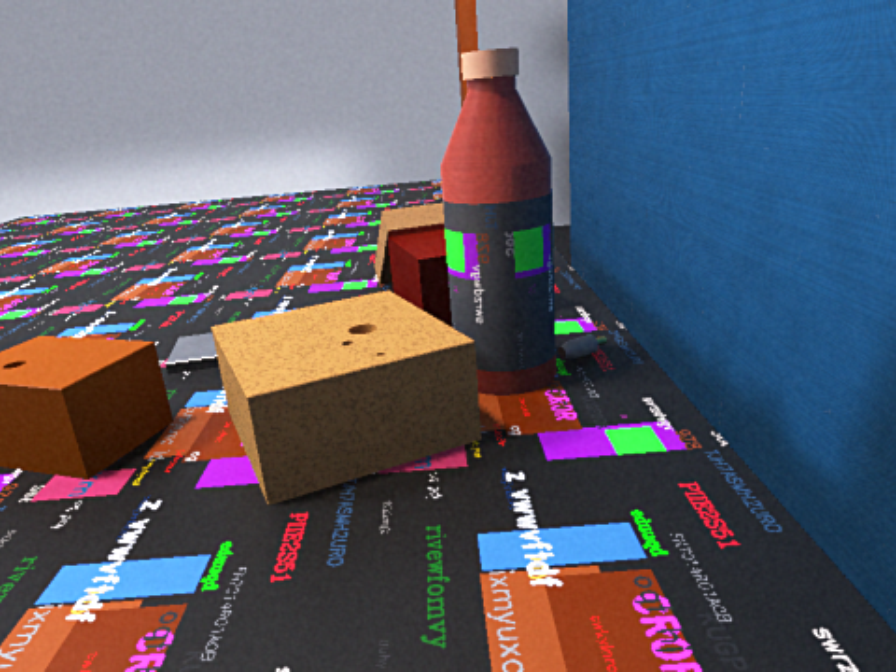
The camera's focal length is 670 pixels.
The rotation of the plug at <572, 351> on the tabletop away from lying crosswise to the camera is 30 degrees.
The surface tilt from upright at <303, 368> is 90 degrees.
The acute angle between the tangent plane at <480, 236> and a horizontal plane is 90 degrees.
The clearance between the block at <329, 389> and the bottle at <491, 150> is 2.2 cm.
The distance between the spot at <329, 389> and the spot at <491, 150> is 14.9 cm.
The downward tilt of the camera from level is 20 degrees.
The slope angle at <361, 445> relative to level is 90 degrees.
